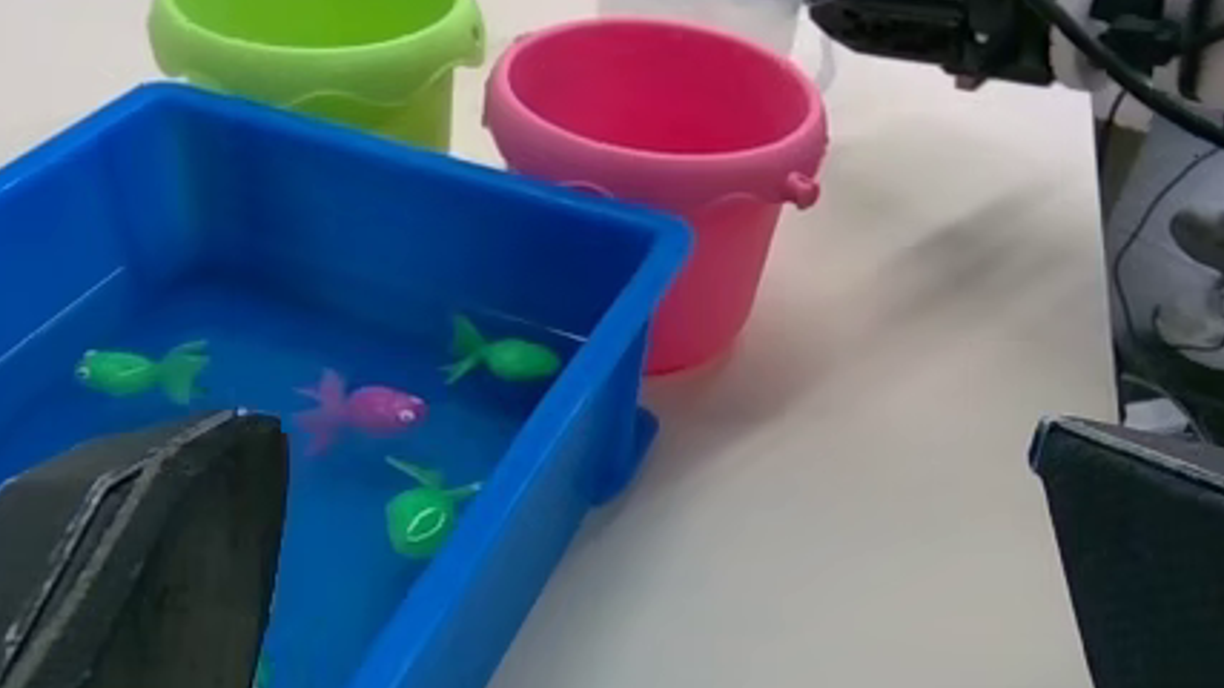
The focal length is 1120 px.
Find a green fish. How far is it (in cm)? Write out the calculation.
Pixel: (116, 371)
Endpoints: (75, 372), (202, 372)
Span in the image = 202 - 75 = 127 px
True span ~ 3.7 cm
Distance = focal length * true span / span in the image = 1120 * 3.7 / 127 = 32.6 cm
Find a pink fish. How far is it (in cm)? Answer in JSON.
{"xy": [376, 408], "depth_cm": 33.9}
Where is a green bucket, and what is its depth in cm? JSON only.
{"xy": [279, 50], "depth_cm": 34.3}
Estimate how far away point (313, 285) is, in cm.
36.2
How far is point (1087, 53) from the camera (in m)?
0.38
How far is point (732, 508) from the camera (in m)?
0.34
